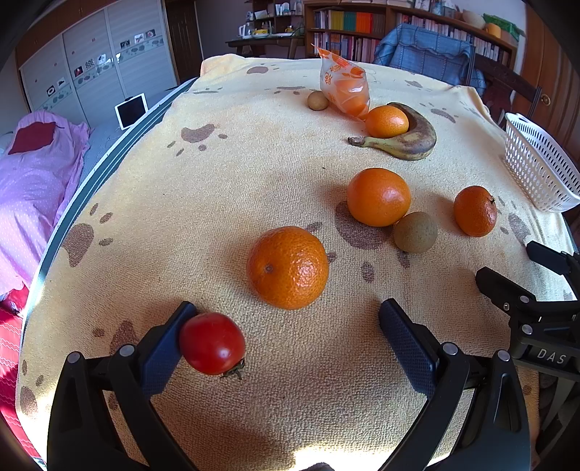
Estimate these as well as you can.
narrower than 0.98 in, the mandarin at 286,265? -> No
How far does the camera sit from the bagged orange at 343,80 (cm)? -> ~17.1 cm
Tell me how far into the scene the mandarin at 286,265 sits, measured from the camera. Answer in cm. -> ~9.3 cm
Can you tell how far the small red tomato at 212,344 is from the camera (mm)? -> ~78 mm
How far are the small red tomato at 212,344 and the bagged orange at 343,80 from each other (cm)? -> ~23.1 cm
